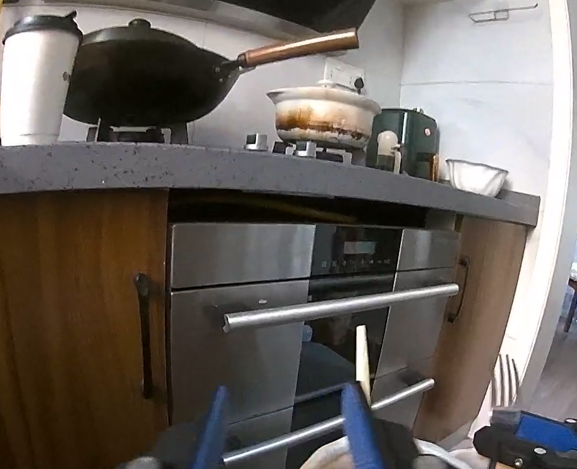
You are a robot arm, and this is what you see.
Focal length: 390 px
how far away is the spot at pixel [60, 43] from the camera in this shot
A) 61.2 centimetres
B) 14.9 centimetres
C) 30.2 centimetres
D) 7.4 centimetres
C)
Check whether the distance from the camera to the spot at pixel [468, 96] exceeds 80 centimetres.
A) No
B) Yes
B)
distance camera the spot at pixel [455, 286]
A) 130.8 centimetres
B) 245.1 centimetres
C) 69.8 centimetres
C)
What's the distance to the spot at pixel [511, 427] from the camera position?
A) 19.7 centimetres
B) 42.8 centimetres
A)
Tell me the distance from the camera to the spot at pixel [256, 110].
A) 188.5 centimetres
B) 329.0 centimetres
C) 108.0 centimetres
C)
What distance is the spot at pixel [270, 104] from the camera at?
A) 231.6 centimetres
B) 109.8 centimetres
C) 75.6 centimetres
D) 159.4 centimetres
B)
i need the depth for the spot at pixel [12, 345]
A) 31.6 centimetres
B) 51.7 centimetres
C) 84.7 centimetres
A)
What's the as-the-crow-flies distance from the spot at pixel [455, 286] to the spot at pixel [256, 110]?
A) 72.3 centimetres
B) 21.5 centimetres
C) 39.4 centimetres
A)
